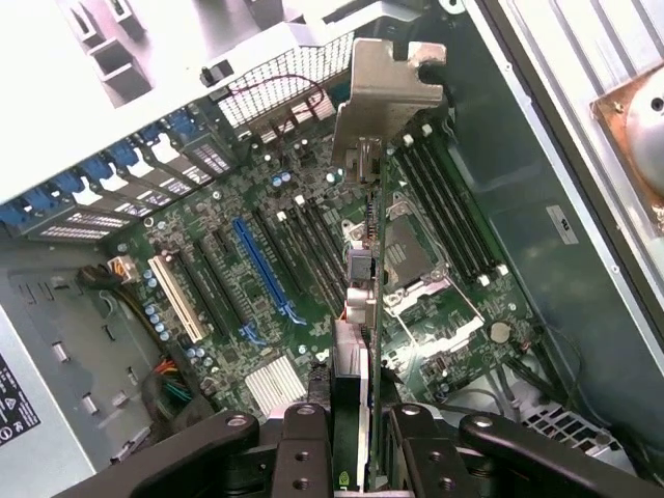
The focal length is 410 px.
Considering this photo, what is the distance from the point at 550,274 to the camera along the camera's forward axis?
330 mm

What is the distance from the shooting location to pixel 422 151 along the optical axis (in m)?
0.385

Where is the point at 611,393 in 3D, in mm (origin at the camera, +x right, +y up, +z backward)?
(229, -114, -330)

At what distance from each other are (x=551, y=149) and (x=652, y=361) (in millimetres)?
145

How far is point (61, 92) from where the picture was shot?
0.395 m

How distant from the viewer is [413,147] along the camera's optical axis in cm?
38.4

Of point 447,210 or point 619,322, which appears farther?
point 447,210

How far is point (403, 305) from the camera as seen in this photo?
375mm

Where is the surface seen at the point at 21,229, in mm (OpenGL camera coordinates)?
(-206, 16, -269)

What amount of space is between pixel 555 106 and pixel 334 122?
19.9cm

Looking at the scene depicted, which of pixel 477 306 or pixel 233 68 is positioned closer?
pixel 233 68

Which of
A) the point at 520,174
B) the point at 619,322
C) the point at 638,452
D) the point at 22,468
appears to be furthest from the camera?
the point at 638,452

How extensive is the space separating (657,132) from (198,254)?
45.4 centimetres

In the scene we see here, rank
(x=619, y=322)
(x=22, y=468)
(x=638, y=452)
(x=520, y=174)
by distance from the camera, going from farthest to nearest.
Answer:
(x=638, y=452) → (x=520, y=174) → (x=619, y=322) → (x=22, y=468)

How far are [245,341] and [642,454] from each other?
0.340 m

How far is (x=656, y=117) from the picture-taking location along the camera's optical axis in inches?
15.46

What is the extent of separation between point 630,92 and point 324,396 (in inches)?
18.56

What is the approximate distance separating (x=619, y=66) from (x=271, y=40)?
39.0 centimetres

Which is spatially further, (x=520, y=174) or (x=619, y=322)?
(x=520, y=174)

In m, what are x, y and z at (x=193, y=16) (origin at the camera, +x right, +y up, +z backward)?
(-0.135, 0.233, -0.396)

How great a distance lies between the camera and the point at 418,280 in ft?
1.260

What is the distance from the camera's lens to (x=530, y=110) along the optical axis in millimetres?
242

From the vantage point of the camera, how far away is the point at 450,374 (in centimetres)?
38.8
